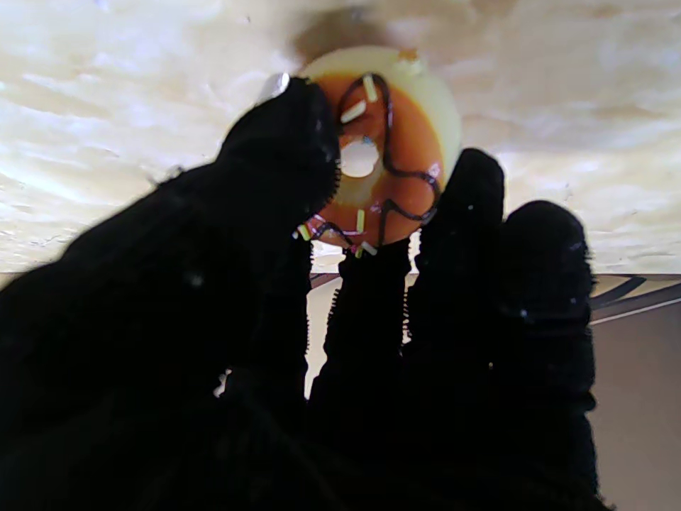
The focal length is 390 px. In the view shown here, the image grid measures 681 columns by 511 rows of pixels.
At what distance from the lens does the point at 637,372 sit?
0.892 ft

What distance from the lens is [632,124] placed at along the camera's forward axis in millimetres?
115

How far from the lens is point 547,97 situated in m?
0.10

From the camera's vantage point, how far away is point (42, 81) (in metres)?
0.10

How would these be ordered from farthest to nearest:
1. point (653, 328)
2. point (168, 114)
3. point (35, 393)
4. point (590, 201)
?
point (653, 328) > point (590, 201) > point (168, 114) > point (35, 393)

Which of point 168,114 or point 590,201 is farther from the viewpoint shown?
point 590,201

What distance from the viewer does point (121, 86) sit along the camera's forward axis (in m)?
0.11

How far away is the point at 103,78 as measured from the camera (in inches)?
4.07

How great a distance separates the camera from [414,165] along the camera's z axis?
97 mm

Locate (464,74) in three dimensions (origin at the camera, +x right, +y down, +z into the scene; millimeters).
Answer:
(31, -45, 97)

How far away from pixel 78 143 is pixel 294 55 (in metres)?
0.09

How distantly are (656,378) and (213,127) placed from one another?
0.32 m

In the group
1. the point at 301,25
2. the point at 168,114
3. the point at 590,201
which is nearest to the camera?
the point at 301,25

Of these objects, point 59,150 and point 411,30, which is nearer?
point 411,30

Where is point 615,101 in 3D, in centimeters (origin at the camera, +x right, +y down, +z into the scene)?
(7.4, -4.2, 10.5)

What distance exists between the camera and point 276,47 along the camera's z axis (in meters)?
0.09

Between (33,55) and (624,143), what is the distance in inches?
6.74

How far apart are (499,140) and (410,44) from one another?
0.05 meters

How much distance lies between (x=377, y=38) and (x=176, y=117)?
0.07m

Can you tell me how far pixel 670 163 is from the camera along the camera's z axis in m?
0.14

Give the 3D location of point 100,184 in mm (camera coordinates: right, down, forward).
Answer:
(-109, -32, 174)

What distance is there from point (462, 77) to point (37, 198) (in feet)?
0.69

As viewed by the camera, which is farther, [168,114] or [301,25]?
[168,114]
